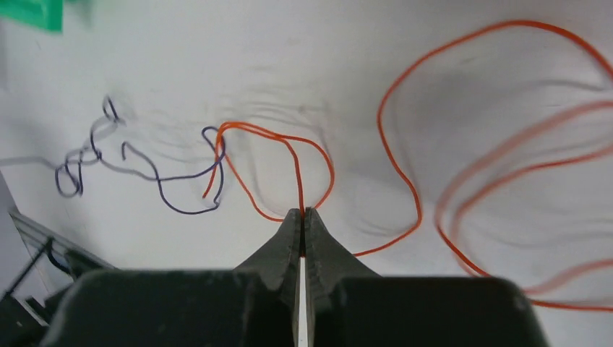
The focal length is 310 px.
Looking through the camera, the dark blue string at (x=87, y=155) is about three hundred thirty-nine millimetres away.
